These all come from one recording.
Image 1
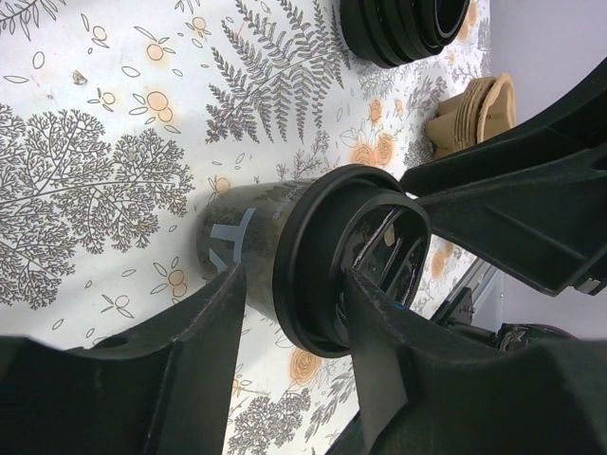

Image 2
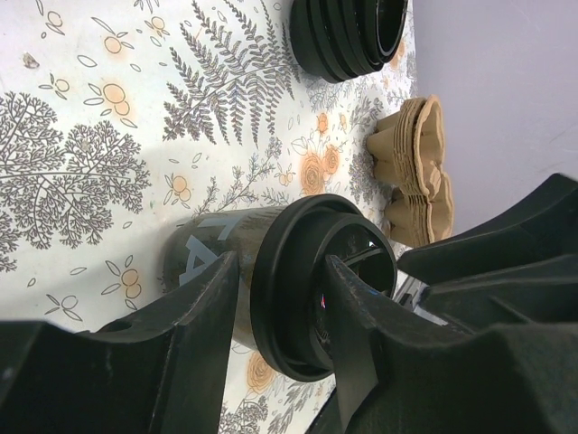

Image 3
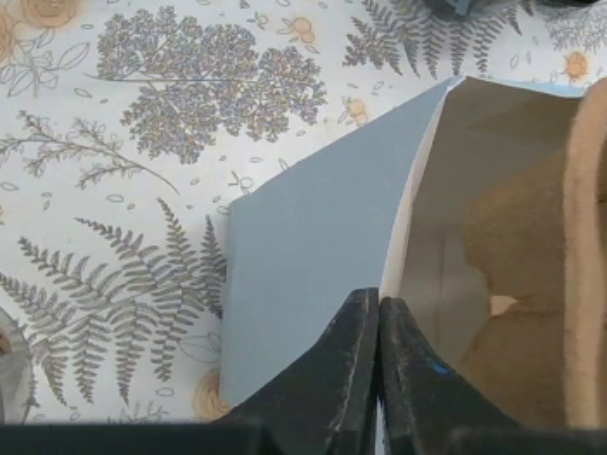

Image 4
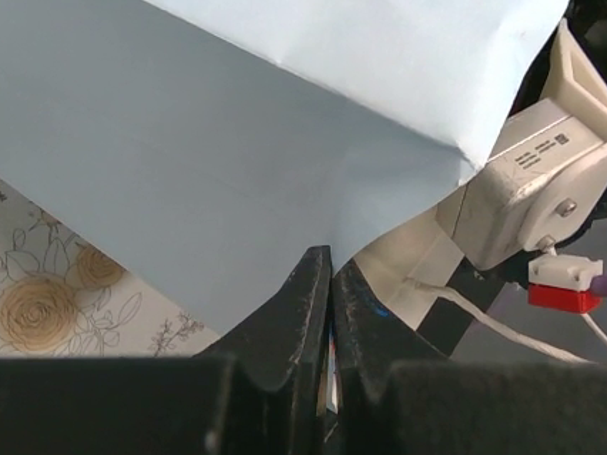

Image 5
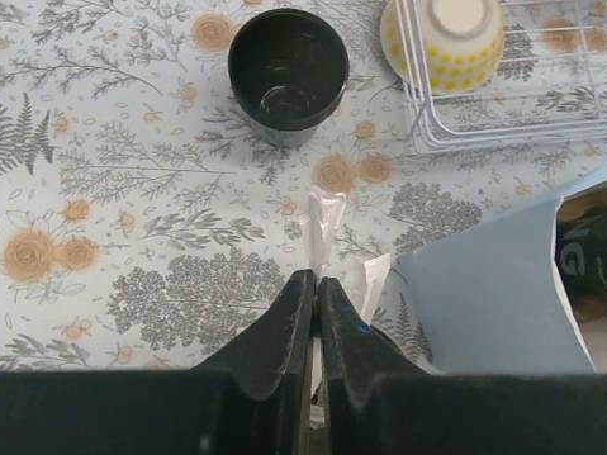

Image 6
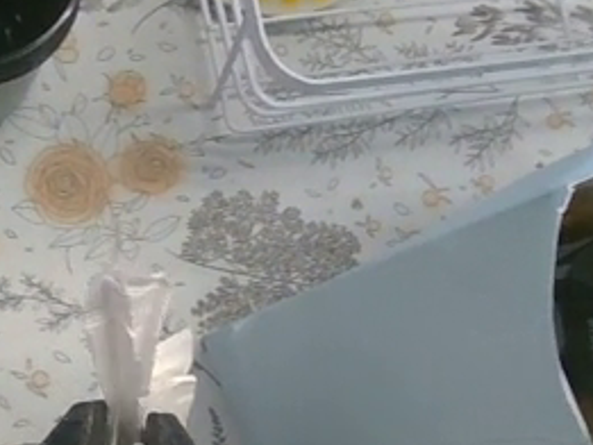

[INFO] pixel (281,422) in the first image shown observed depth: 293mm.
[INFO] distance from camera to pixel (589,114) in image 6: 527mm.
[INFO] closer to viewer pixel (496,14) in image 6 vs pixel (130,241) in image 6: Pixel (130,241) in image 6.
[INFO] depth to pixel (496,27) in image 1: 566mm.
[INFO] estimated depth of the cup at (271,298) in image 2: 136mm.
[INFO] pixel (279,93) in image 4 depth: 132mm.
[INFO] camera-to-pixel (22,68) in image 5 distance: 464mm.
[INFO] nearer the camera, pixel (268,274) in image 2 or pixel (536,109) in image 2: Pixel (268,274) in image 2.
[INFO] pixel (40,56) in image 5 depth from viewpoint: 467mm.
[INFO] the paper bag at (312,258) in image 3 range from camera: 247mm.
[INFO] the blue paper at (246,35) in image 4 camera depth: 132mm.
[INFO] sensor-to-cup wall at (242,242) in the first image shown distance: 171mm.
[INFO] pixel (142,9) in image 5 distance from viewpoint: 481mm.
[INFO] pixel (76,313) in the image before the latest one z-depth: 436mm.
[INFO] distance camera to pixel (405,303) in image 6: 237mm.
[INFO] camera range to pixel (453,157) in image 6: 490mm.
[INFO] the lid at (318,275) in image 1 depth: 139mm.
